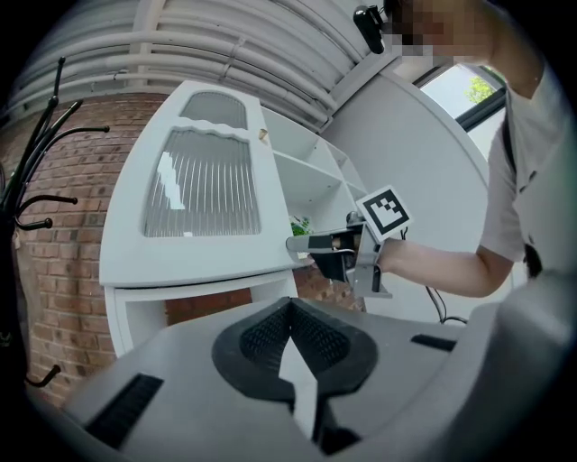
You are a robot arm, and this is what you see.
Operator: If you measured straight from the surface at column 236, row 148 to the surface at column 403, row 186 with a ruler, what would you get, in centimeters?
Robot: 112.9 cm
Operator: Quick one: depth of the door at column 197, row 189, in centimeters?
Robot: 19.7 cm
Operator: So how far is the door at column 197, row 189 from the surface at column 234, row 144, in centimeters?
Robot: 15.4 cm
Operator: Any idea how far the surface at column 219, row 280 is from the surface at column 208, row 219, in centimeters?
Robot: 9.2 cm
Operator: Depth to the surface at column 377, row 161, please. In centimeters, please.
Robot: 96.5 cm
Operator: Depth reading at the surface at column 234, row 144, in centimeters?
Robot: 27.4 cm
Operator: How far is the surface at column 191, row 135 from where the picture was taken, in centimeters?
Robot: 21.9 cm
Operator: Could you estimate how far the surface at column 219, row 280 is from the camera, in centimeters?
Robot: 18.0 cm
